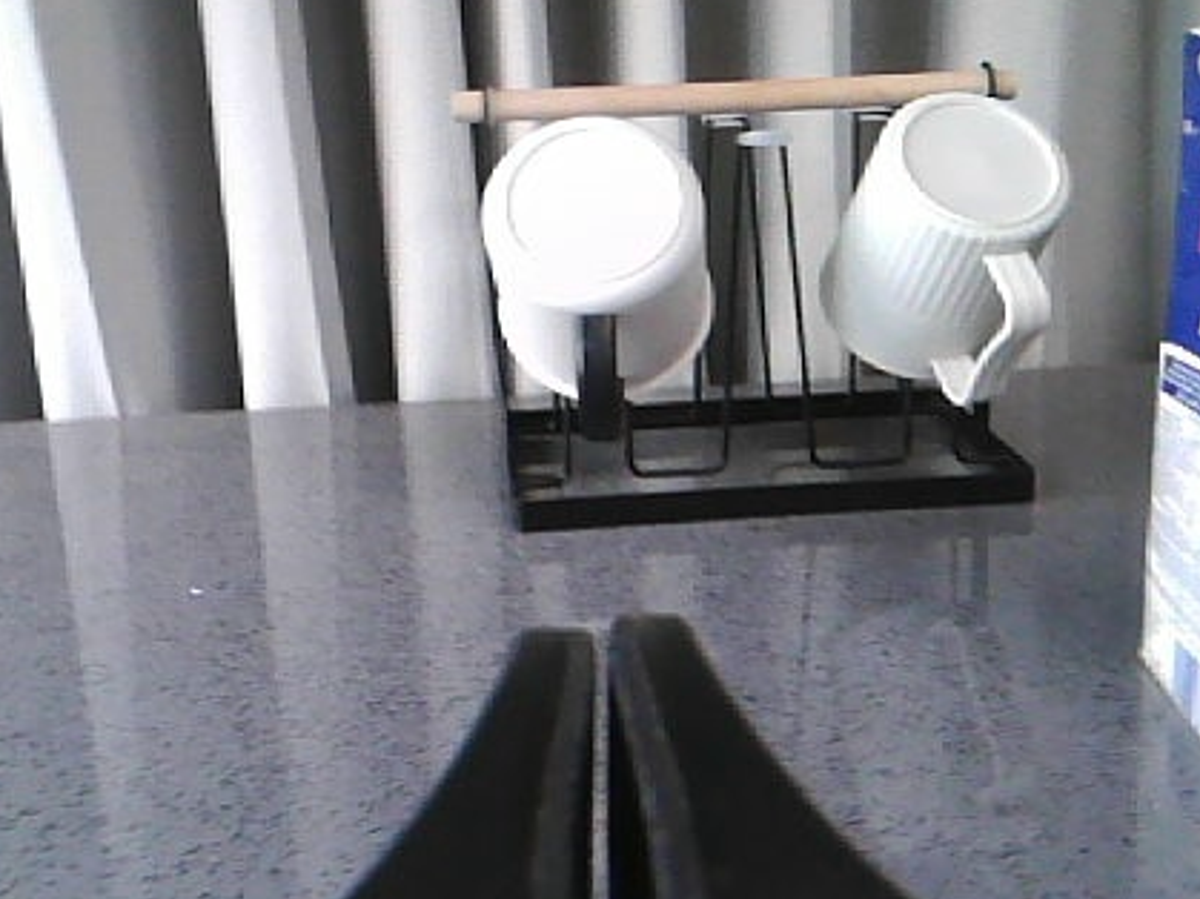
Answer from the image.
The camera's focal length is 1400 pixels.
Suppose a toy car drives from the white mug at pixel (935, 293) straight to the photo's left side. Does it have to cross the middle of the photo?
yes
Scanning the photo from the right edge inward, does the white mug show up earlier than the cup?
yes
